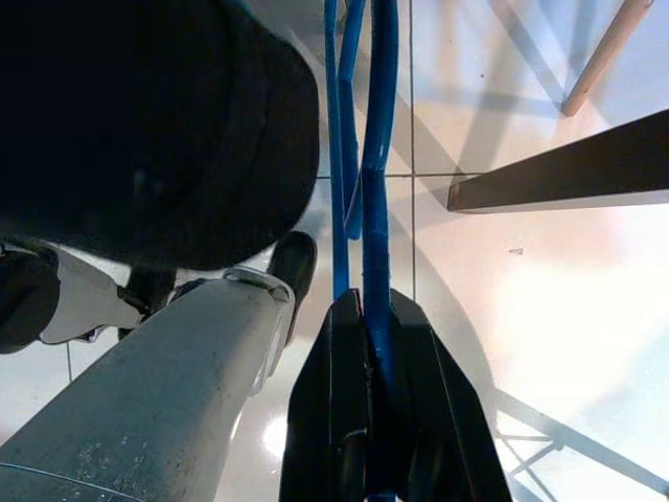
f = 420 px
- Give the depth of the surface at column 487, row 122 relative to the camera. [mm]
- Approximately 623 mm.
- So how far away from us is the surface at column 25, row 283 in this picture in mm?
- Approximately 326 mm.
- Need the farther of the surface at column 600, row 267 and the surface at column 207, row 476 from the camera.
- The surface at column 600, row 267.
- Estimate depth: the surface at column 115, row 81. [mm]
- Approximately 77 mm.
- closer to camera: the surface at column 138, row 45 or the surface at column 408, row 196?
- The surface at column 138, row 45.
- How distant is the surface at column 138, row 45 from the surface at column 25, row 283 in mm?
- Approximately 327 mm.
